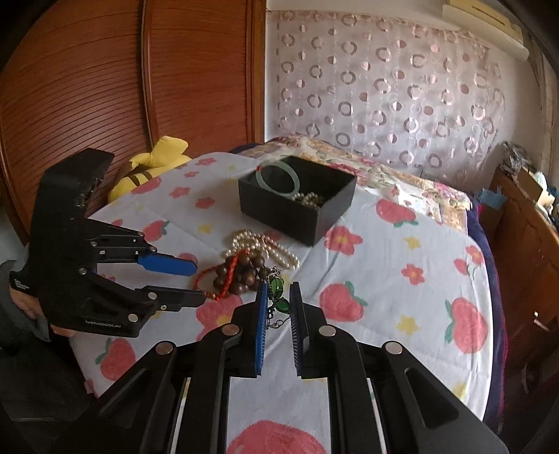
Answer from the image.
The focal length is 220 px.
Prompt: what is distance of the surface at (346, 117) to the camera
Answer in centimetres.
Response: Approx. 178.5 cm.

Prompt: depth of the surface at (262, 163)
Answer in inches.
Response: Approx. 12.3 in.

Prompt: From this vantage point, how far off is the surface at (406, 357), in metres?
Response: Approx. 0.057 m.

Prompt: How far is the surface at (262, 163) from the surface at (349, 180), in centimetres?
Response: Approx. 13.5 cm.

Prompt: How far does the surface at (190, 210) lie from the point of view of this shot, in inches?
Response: Approx. 13.1 in.

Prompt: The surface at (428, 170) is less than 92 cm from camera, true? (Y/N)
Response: N.

